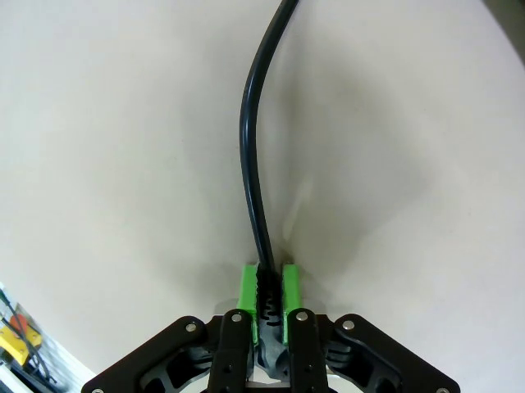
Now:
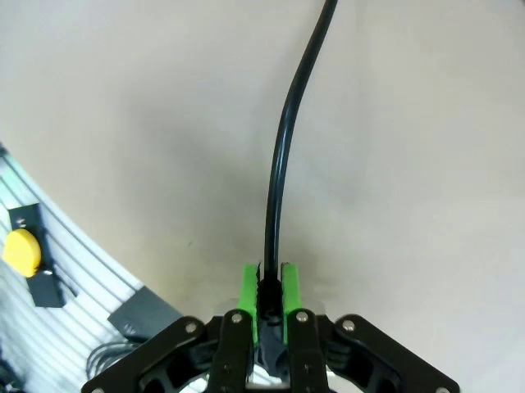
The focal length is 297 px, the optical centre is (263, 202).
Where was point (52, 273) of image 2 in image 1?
hidden
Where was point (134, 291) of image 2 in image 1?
hidden
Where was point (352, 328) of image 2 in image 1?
on the gripper
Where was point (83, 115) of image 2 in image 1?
hidden
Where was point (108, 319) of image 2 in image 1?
hidden
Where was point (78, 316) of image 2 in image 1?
hidden
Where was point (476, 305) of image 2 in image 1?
out of view
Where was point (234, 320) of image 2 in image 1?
on the gripper
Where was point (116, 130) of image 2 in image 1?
hidden
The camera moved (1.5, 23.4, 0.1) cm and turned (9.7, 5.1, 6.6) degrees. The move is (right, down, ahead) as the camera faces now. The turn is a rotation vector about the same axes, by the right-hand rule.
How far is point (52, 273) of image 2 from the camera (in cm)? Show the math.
Match in image 1: hidden, so can't triangulate
Depth by eye ≈ 32.0 cm
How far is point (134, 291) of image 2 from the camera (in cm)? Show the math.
Match in image 1: hidden, so can't triangulate
Depth by eye ≈ 33.9 cm
